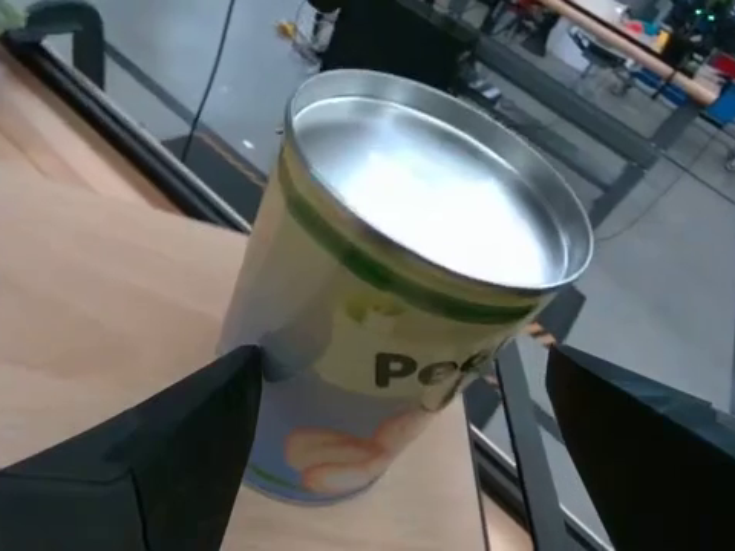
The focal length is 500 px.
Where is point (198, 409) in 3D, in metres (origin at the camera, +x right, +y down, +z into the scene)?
(-0.025, 0.020, 0.074)

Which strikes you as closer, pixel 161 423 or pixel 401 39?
pixel 161 423

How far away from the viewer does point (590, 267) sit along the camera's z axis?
2.334 meters

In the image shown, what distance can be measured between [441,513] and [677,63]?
2.330 m

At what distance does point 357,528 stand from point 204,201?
327mm

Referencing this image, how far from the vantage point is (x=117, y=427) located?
67 mm

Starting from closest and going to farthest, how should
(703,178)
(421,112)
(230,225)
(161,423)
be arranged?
(161,423)
(421,112)
(230,225)
(703,178)

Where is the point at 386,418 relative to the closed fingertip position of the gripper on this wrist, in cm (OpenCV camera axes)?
(-0.6, 1.4, 0.4)

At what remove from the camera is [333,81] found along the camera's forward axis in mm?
113

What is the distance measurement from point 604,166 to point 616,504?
2916 mm

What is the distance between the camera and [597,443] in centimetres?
8.8

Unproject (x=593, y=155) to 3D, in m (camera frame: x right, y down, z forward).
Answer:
(1.209, -0.643, 2.653)

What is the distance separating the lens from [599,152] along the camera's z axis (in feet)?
8.675

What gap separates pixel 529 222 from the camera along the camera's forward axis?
0.109 metres

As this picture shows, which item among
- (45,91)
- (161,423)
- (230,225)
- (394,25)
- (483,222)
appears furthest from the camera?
(394,25)

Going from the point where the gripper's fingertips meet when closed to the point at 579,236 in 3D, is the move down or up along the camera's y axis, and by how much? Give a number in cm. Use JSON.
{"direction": "up", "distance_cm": 2.8}

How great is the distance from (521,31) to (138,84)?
2883 millimetres

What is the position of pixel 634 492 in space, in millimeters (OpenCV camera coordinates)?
(43, 35, 79)

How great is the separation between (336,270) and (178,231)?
126mm

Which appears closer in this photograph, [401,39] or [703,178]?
[401,39]

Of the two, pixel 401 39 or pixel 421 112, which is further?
pixel 401 39

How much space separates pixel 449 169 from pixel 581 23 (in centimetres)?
242.0

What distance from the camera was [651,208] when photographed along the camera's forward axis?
3142mm

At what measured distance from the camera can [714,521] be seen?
64 mm

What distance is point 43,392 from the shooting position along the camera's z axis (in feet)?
0.445

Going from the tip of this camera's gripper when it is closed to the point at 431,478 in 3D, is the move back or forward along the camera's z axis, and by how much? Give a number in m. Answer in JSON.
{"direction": "forward", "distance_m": 0.054}

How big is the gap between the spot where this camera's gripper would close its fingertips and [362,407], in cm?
1.5
